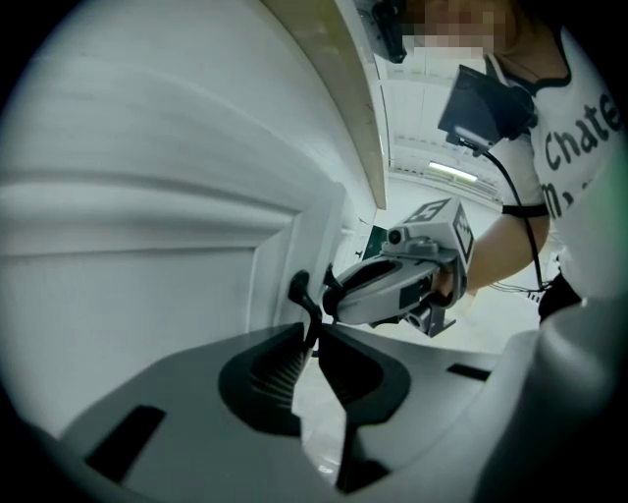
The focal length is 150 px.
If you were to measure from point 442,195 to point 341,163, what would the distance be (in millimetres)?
4574

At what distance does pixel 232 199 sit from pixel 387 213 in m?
4.245

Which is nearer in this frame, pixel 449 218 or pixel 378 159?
pixel 449 218

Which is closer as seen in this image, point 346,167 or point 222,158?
point 222,158

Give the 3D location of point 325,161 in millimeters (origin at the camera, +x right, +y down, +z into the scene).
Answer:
(12, -92, 136)

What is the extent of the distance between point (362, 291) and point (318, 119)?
155mm

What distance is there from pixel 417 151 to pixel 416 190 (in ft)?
4.006

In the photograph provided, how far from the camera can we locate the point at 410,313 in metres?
0.162

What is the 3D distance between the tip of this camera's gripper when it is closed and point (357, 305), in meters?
0.032

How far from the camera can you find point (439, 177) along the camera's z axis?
2.900 metres

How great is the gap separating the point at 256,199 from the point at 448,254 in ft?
0.615

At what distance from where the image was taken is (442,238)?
13.7cm

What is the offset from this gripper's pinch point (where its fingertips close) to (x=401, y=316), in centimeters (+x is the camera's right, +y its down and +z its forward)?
(11.4, 3.6, 6.9)

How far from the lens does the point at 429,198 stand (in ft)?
10.428

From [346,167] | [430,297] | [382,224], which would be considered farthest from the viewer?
[382,224]

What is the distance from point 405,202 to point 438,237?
423.4 cm

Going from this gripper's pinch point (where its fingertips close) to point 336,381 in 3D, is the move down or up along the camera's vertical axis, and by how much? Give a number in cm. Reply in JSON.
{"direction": "down", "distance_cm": 3.2}

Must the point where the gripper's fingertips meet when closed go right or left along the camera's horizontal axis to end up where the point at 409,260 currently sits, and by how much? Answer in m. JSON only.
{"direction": "right", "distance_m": 0.105}

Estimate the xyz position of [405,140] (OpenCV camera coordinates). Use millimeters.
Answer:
(1873, -2269, 2313)

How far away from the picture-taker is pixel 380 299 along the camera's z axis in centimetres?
12.1

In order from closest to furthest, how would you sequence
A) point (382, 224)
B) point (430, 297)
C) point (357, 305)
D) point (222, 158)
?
point (222, 158)
point (357, 305)
point (430, 297)
point (382, 224)

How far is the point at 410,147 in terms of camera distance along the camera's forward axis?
2.301 metres

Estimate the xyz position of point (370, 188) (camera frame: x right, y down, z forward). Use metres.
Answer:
(0.157, -0.178, 0.377)

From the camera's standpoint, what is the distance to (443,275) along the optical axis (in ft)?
0.458

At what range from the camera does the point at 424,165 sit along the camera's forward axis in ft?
9.250

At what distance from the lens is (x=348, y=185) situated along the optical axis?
8.84 inches

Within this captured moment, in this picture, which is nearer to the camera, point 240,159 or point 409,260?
point 240,159
